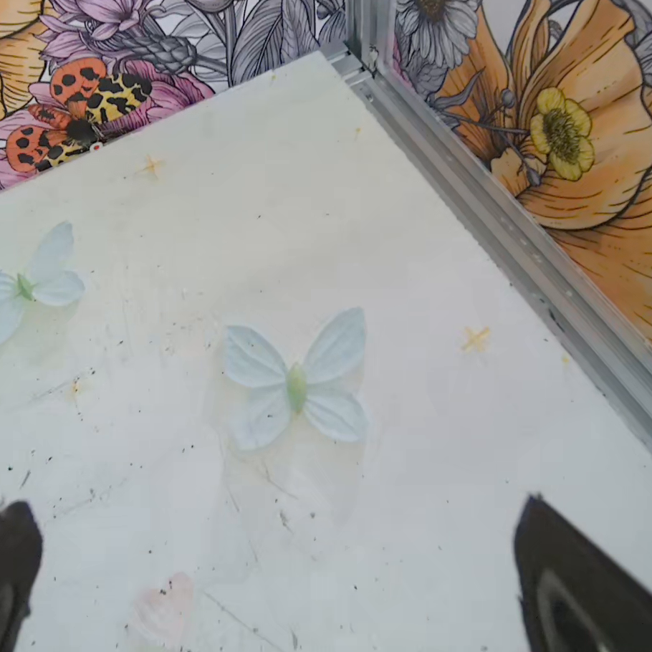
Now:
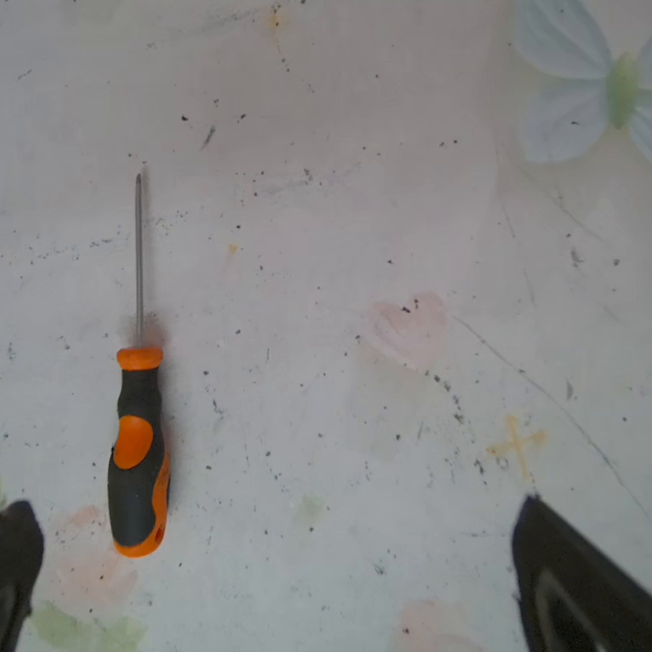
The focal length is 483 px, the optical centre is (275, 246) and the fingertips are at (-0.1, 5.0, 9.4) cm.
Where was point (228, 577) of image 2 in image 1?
out of view
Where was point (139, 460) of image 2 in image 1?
out of view
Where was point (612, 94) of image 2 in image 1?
[291, 391]
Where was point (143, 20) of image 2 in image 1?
out of view
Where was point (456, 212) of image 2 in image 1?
[196, 500]
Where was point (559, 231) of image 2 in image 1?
[269, 498]
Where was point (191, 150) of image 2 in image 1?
[12, 491]
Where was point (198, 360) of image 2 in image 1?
out of view
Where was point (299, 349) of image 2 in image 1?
[81, 648]
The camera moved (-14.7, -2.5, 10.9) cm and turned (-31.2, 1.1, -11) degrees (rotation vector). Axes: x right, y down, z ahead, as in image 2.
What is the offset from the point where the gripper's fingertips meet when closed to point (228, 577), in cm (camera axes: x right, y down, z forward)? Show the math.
Same point in image 1: out of view, so can't triangulate
Estimated depth: about 21.7 cm
Right of the camera: about -2.1 cm
Down from the camera: about 13.9 cm
From the fingertips = (right, down, depth) - fingertips = (-2.1, 13.9, 21.7) - (-0.1, 5.0, 9.4) = (-2.0, 8.9, 12.3) cm
Would the fingertips close on that exact spot? no
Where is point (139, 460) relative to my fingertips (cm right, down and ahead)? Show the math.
Same point in image 1: out of view, so can't triangulate
Estimated depth: about 19.9 cm
Right of the camera: about -5.6 cm
Down from the camera: about 8.2 cm
From the fingertips = (right, down, depth) - fingertips = (-5.6, 8.2, 19.9) - (-0.1, 5.0, 9.4) = (-5.5, 3.2, 10.5) cm
Would the fingertips close on that exact spot? no
